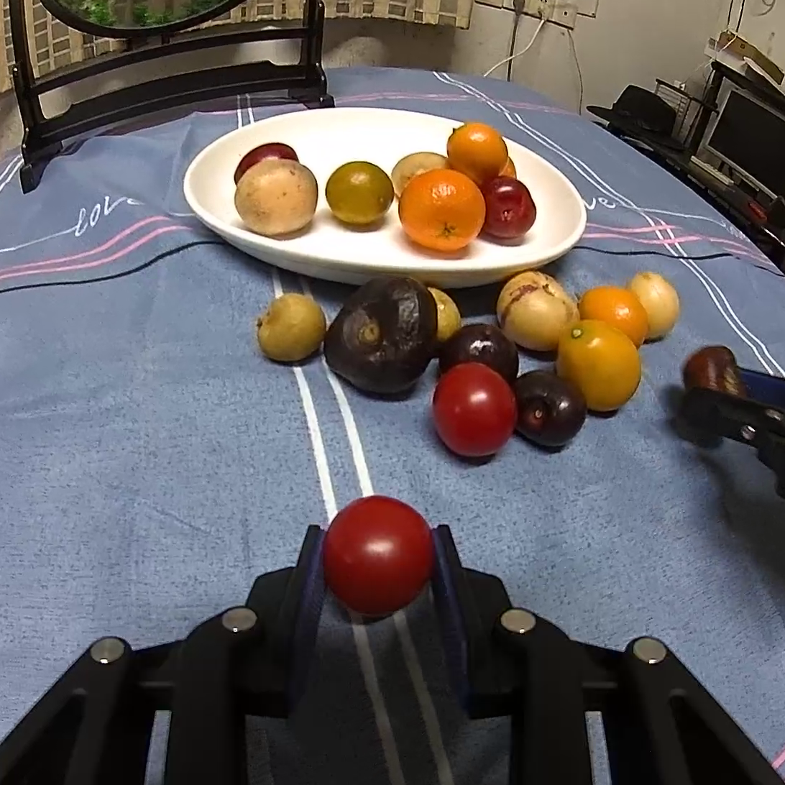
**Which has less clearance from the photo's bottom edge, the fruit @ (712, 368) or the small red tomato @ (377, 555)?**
The small red tomato.

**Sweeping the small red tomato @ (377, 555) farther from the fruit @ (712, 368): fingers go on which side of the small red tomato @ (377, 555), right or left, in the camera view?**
Right.

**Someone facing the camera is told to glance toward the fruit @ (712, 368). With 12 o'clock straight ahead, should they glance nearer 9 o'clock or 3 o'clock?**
9 o'clock.

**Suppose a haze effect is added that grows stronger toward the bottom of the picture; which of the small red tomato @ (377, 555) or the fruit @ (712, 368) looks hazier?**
The small red tomato.

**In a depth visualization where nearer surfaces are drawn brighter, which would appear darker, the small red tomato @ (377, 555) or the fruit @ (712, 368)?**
The fruit.

